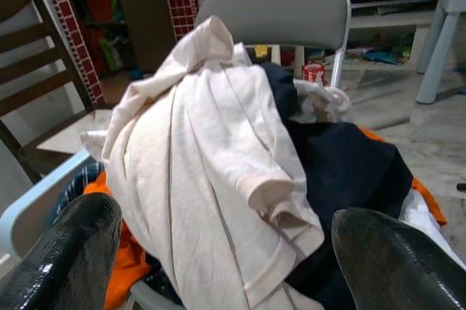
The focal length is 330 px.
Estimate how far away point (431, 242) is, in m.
0.07
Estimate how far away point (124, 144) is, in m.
0.28
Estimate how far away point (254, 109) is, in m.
0.26
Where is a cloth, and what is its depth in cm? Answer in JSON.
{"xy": [195, 149], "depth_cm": 24.4}
